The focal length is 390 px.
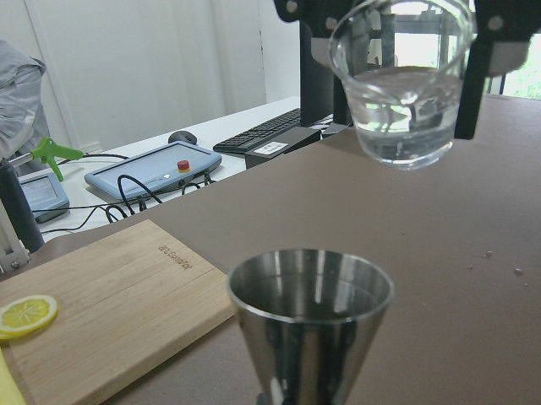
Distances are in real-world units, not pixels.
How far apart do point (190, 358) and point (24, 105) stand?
1073 millimetres

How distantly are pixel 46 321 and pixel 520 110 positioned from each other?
1.065 meters

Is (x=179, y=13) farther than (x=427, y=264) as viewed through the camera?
Yes

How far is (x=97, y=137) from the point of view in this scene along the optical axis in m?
2.447

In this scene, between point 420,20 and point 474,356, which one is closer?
point 420,20

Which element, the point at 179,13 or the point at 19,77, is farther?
the point at 179,13

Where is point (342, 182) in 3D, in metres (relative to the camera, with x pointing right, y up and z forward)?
(0.123, 0.038, 0.672)

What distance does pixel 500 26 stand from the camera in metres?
0.143

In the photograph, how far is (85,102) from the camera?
7.657ft

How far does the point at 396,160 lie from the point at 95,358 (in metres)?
0.326

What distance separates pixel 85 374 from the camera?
1.112 feet

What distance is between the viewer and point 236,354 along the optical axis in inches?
14.38

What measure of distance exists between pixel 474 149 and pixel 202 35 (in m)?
2.008

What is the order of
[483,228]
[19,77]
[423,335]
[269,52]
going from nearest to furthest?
[423,335], [483,228], [19,77], [269,52]

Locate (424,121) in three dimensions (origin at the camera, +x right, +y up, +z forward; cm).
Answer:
(5.8, 3.1, 14.8)

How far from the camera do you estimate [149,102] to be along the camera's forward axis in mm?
2589

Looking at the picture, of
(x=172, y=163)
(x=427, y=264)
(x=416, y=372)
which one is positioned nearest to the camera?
(x=416, y=372)

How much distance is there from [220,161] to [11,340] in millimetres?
711

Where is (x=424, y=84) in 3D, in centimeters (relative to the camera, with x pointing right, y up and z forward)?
(5.6, 4.3, 14.2)

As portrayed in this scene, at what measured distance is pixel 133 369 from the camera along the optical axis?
1.129ft

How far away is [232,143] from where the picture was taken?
1.137 m

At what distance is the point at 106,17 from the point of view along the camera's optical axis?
226.0cm

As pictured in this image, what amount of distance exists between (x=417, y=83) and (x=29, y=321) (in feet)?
1.366
